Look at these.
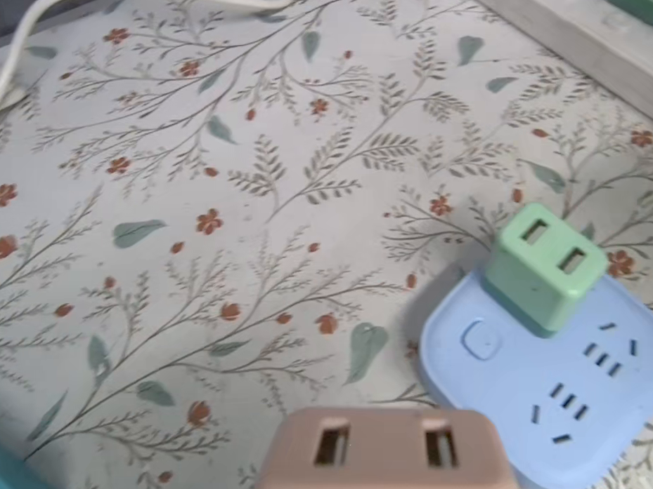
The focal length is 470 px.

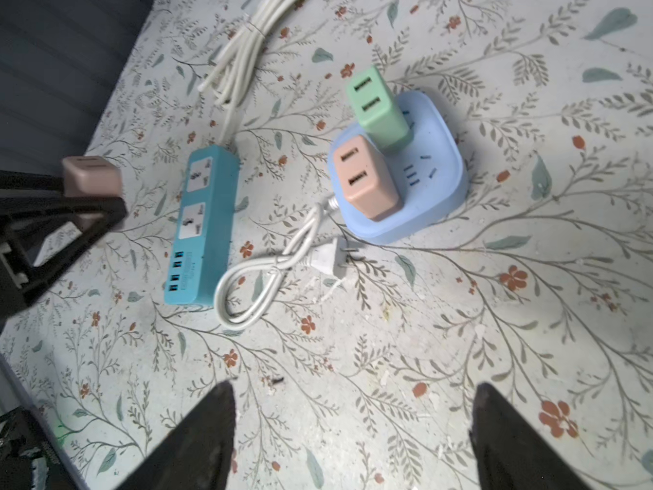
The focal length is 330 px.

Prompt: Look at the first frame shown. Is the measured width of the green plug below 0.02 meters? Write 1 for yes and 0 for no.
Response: 0

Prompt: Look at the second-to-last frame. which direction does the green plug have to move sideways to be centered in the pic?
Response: left

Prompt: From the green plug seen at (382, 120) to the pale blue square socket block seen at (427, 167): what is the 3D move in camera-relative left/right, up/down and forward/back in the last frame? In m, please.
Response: right 0.034, down 0.026, forward 0.020

